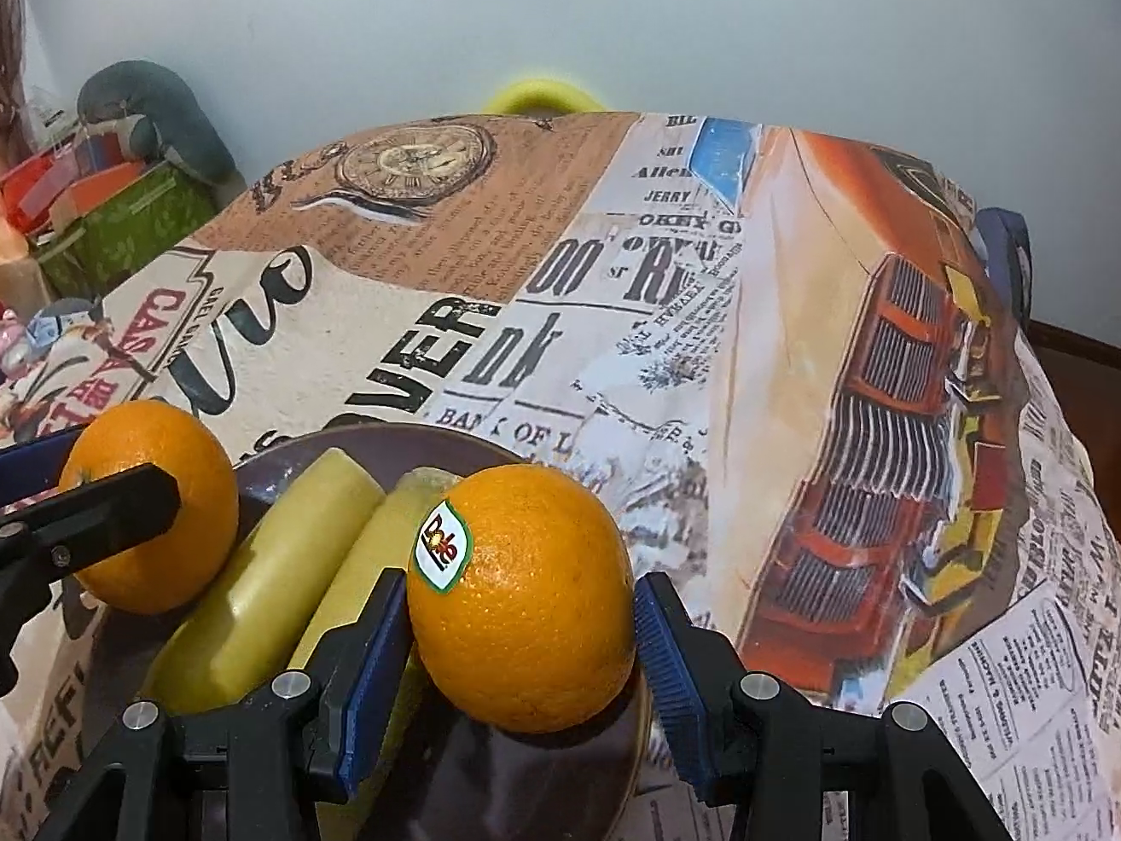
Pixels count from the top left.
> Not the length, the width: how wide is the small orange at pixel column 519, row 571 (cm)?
4.6 cm, roughly.
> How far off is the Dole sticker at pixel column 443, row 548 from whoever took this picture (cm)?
Close to 10.0 cm.
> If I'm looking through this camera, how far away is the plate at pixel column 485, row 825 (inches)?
I'd estimate 4.5 in.
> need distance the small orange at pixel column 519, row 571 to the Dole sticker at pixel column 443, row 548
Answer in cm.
About 1.6 cm apart.
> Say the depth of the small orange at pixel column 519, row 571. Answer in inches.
Estimated at 3.8 in.
